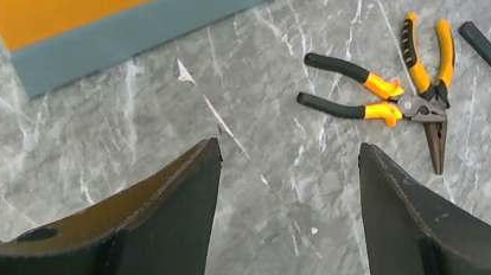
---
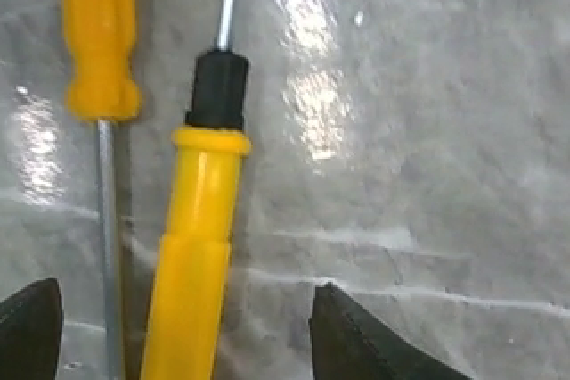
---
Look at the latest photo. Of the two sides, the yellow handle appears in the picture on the left.
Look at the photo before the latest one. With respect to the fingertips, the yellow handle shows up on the right side of the frame.
